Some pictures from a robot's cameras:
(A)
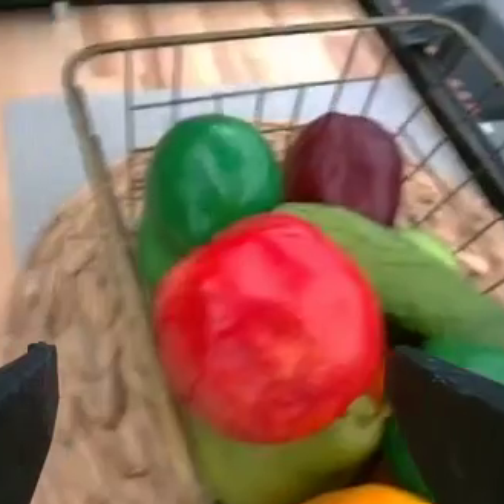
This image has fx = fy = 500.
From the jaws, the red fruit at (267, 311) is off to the right as seen in the photo.
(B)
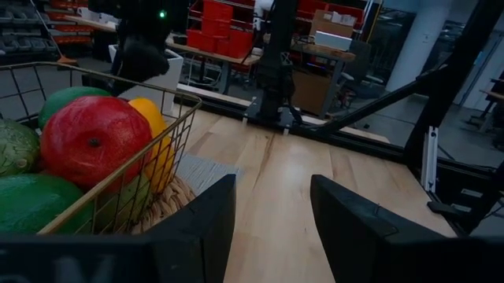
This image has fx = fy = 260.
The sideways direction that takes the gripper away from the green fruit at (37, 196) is right.
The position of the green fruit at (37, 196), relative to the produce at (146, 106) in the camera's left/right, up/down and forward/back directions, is 0.004 meters left, 0.076 meters down and 0.146 meters back.
